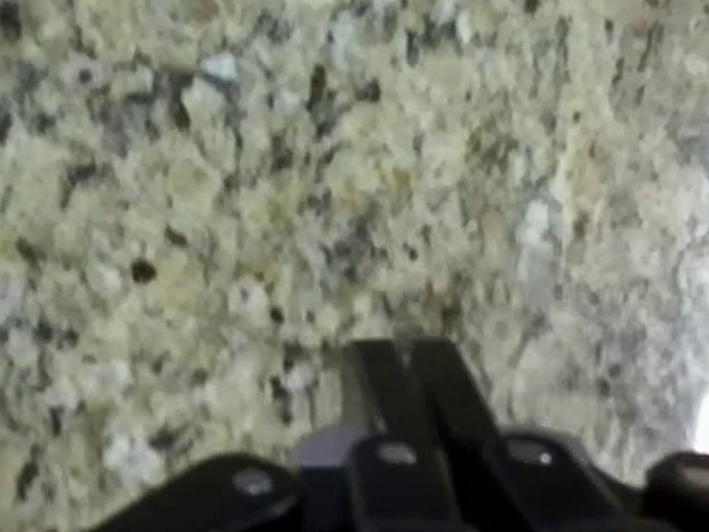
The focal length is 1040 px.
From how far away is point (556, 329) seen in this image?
264mm

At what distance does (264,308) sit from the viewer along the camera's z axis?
0.228 m

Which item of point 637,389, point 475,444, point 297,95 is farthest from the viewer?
point 637,389

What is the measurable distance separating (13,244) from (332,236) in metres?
0.071

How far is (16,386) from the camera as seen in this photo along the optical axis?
0.202m

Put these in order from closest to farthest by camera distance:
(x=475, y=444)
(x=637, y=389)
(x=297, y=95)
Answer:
(x=475, y=444), (x=297, y=95), (x=637, y=389)

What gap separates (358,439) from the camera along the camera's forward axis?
0.133 meters

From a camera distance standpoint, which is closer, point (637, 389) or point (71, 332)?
point (71, 332)

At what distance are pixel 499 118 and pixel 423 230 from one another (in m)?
0.034

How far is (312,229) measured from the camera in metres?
0.233

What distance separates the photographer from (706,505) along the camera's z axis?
0.395 feet

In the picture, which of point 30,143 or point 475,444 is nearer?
point 475,444

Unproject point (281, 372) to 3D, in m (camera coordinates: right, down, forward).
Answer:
(-0.016, 0.024, 0.230)

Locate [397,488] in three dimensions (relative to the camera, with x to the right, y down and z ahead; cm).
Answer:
(0.5, 2.6, 12.0)

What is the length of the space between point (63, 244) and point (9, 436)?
4.0 centimetres

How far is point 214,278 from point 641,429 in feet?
0.402

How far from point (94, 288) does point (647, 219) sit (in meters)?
0.144

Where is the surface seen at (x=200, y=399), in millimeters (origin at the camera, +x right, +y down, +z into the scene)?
(-33, 29, 221)

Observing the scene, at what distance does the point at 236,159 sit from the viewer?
22.5 centimetres

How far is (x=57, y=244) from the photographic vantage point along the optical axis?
0.679 ft

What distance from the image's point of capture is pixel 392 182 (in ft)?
0.796

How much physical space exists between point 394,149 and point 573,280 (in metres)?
0.059

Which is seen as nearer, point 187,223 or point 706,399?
point 187,223
